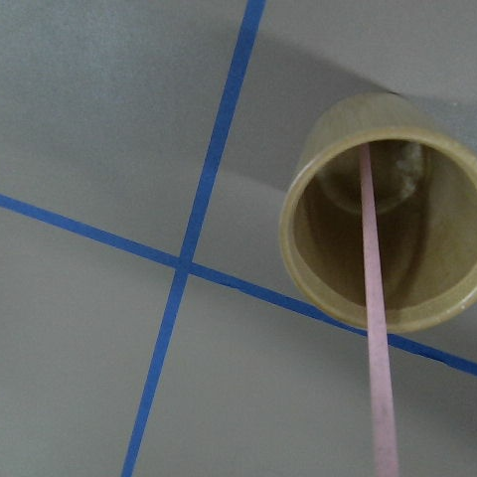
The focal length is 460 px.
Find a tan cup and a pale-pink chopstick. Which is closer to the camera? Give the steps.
Tan cup: pixel (440, 209), depth: about 22.5 cm
Pale-pink chopstick: pixel (384, 421), depth: about 15.1 cm
Depths: 15.1 < 22.5
Answer: pale-pink chopstick
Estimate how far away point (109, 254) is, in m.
0.340
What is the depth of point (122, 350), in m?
0.374
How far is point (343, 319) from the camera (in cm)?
18.3
